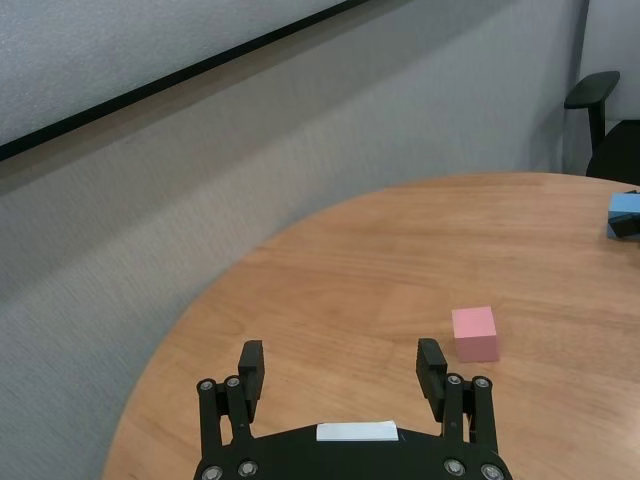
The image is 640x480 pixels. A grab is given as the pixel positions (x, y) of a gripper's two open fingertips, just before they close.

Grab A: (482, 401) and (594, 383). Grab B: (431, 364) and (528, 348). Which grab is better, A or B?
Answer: B

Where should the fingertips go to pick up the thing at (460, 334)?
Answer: [[442, 343], [511, 340]]

